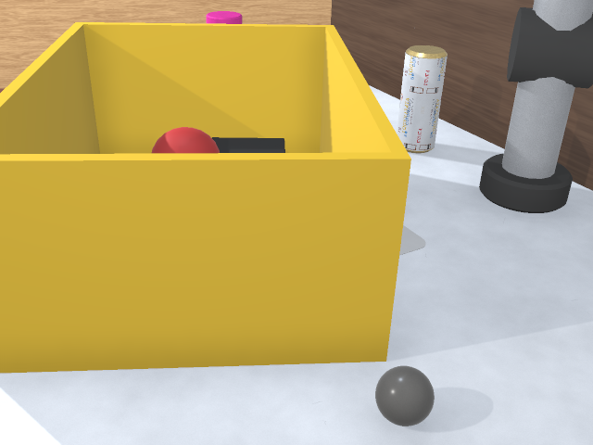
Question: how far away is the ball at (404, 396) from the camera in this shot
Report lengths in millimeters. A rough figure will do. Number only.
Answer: 417

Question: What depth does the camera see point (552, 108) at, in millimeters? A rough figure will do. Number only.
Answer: 679

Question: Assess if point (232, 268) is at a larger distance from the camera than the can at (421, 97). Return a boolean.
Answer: false

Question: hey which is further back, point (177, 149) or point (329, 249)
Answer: point (177, 149)

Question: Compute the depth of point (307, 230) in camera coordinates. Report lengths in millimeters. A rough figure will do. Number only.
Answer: 433

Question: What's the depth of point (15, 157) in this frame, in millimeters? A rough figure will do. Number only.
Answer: 399

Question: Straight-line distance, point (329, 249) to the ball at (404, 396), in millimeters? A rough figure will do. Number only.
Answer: 109

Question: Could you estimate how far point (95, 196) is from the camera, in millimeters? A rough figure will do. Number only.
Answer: 409

